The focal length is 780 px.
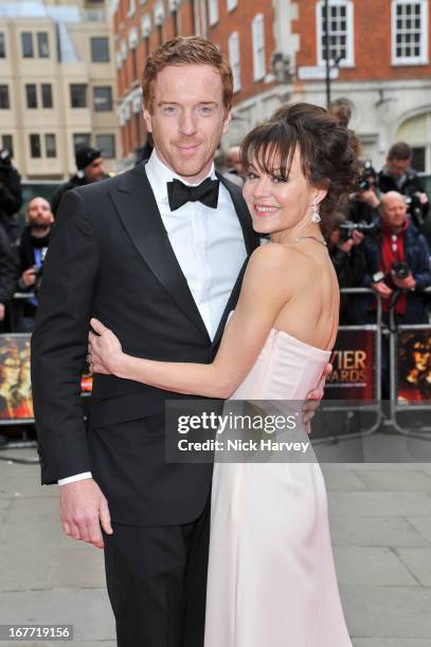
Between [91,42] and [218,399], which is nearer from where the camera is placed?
[218,399]

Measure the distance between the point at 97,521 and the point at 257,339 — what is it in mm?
651

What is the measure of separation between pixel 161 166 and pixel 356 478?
159 inches

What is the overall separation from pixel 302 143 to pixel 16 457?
16.4 feet

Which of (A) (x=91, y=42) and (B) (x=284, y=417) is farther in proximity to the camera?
(A) (x=91, y=42)

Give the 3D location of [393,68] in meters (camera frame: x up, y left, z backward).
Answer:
(8.59, -5.98, -26.16)

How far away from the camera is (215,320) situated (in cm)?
222

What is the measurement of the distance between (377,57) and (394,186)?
1975 centimetres

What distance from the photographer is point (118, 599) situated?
220 centimetres

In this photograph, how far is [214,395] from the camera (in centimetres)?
211

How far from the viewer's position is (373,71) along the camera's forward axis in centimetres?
2616

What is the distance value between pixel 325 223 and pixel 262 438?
68 cm

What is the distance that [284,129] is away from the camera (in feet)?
7.09

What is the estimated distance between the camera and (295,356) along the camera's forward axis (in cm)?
213

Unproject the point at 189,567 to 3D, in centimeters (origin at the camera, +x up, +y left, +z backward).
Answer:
(-72, 8, -231)

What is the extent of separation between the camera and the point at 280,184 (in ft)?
7.09

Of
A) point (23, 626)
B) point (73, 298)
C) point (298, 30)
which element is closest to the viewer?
point (73, 298)

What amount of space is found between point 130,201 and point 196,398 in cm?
59

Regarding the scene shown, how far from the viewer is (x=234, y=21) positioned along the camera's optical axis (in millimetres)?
29656

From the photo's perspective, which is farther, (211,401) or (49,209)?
(49,209)

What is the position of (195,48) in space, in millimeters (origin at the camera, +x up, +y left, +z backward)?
(779, 57, -2197)

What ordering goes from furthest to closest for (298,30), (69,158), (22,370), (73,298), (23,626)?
(69,158) > (298,30) > (22,370) > (23,626) > (73,298)

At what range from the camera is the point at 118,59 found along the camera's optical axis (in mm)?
52250
